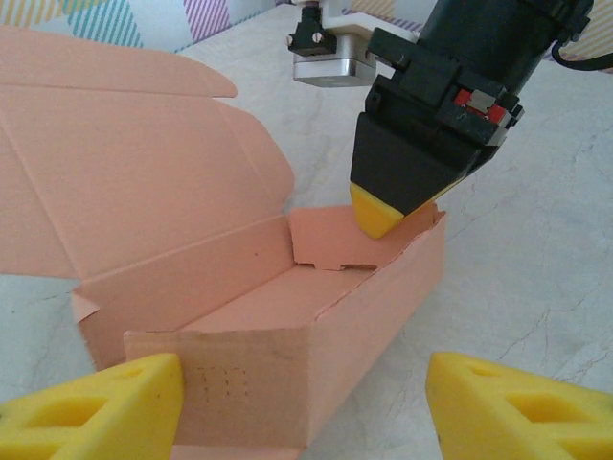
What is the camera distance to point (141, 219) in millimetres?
186

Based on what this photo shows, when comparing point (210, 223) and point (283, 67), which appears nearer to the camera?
point (210, 223)

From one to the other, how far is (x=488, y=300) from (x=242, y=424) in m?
0.213

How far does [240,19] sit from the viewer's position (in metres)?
0.664

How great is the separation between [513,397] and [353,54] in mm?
190

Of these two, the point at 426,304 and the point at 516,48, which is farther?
the point at 426,304

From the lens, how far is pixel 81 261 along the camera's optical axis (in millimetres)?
159

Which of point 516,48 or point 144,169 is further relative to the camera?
point 144,169

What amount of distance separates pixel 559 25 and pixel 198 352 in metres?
0.190

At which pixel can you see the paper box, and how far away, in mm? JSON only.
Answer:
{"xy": [288, 297], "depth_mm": 213}

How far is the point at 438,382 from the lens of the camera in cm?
8.7

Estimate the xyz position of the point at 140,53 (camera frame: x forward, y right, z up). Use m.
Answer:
(0.239, -0.103, 0.114)

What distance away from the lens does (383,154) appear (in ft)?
0.627

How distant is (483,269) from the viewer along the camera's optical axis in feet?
0.890

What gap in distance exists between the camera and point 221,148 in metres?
0.251

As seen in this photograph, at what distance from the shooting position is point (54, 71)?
19.2 centimetres

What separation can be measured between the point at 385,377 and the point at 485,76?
16.8 centimetres

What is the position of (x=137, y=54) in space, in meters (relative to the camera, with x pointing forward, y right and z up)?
(0.237, -0.104, 0.113)
